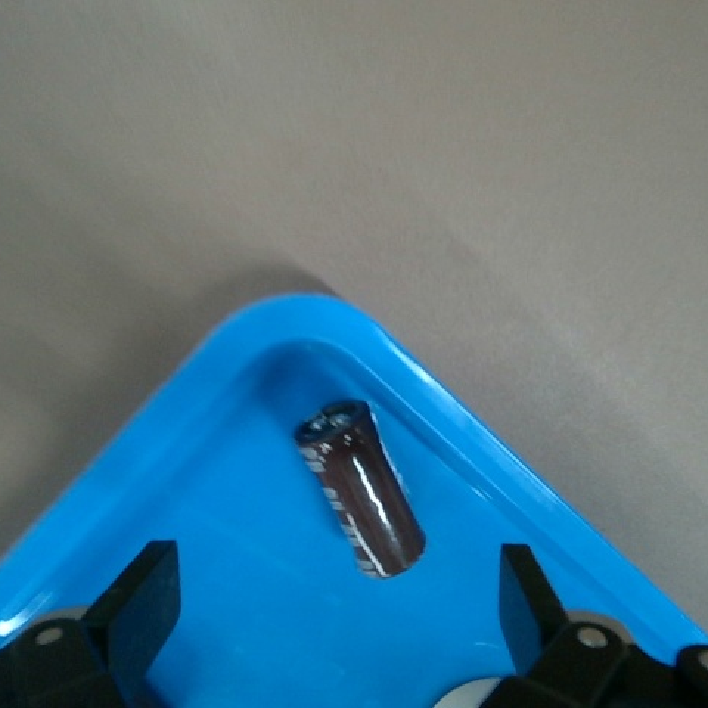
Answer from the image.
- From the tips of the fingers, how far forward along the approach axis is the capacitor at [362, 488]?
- 3.8 cm
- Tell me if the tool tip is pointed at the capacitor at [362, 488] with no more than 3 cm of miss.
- yes
